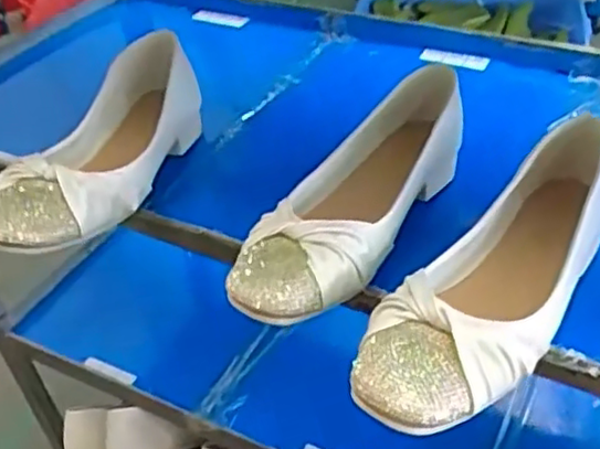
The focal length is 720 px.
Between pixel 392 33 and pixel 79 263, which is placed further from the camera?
pixel 79 263

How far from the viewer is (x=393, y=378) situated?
36.2cm

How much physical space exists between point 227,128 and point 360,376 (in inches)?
13.83

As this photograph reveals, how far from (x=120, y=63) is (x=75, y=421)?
456 mm

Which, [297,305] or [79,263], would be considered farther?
[79,263]

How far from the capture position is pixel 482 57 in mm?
706

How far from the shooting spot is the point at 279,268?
427 millimetres

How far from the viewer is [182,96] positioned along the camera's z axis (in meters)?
0.601

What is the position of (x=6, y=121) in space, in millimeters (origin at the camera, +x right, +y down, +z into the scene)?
(-330, -116, 834)

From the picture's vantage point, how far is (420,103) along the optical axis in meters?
0.546

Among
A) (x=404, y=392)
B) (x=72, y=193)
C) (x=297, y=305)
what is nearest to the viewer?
(x=404, y=392)

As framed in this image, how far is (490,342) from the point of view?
0.365 meters

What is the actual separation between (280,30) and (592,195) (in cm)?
48.9

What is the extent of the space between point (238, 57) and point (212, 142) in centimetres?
24.9

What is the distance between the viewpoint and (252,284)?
42.1 centimetres

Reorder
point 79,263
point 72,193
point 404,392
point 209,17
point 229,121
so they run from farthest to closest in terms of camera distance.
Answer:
1. point 79,263
2. point 209,17
3. point 229,121
4. point 72,193
5. point 404,392

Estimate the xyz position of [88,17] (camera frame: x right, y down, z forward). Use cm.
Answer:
(-24.7, -24.4, 85.6)

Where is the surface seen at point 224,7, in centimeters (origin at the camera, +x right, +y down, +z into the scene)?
(-8.5, -24.9, 82.3)

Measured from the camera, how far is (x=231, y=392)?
78.9 centimetres

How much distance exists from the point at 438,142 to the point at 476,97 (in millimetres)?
181

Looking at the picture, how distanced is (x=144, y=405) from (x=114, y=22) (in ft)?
1.492

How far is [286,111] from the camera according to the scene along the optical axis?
68.7 cm
